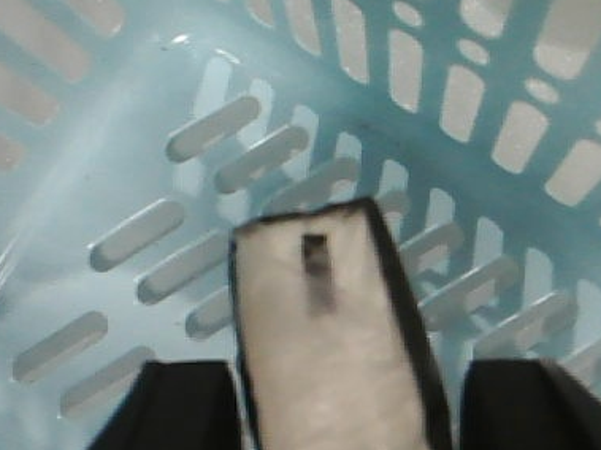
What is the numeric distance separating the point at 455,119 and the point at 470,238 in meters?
0.049

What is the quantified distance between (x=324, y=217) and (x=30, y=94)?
0.594ft

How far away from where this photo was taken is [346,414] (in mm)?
97

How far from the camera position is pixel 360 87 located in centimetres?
26.2

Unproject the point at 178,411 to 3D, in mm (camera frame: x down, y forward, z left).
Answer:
(24, 101, 15)

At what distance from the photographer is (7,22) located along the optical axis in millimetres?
232

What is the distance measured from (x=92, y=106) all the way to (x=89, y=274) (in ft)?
0.198

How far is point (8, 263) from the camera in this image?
285mm

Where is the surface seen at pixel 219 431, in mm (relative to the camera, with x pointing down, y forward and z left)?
(27, 104, 11)

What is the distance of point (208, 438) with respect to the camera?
3.84 inches

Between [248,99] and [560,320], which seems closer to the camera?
[560,320]

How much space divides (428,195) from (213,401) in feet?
0.588

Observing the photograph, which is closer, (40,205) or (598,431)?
(598,431)

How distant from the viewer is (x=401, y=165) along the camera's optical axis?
0.895ft

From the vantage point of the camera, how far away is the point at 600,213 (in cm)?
22.9

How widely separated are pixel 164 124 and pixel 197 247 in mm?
48

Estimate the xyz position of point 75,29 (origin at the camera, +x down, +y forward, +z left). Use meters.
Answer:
(-0.064, 0.257, 0.073)

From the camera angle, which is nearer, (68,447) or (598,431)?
(598,431)

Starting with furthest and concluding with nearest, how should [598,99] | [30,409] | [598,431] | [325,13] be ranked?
[30,409], [325,13], [598,99], [598,431]

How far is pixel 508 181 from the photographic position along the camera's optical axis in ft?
0.829

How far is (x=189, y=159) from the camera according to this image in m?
0.285

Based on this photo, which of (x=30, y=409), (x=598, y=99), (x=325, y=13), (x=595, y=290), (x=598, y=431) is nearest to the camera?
(x=598, y=431)
